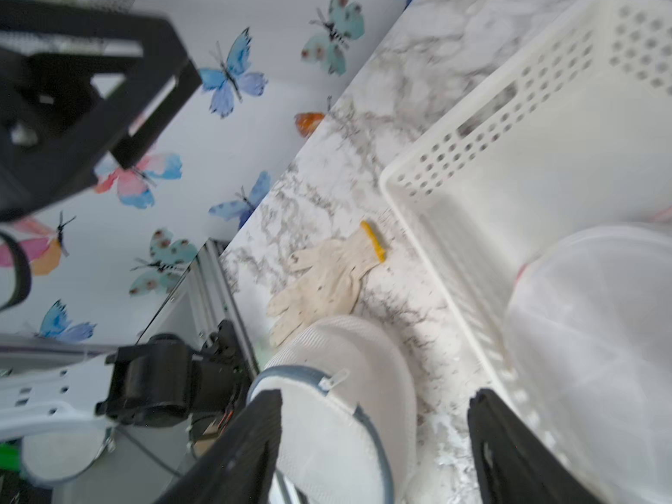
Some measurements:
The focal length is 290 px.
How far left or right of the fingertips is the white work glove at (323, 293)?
Approximately 62 mm left.
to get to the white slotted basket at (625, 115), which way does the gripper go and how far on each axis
Looks like 238 mm right, 68 mm up and 231 mm forward.
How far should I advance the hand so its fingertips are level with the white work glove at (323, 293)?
261 mm ahead.
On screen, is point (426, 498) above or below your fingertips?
Point (426, 498) appears below the fingertips in the image.
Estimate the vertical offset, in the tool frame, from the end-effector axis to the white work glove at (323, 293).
The up/down offset of the white work glove at (323, 293) from the tool axis, in the tool frame, is 143 mm down.
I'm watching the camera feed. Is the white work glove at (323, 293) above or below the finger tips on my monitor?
The white work glove at (323, 293) appears above the finger tips in the image.
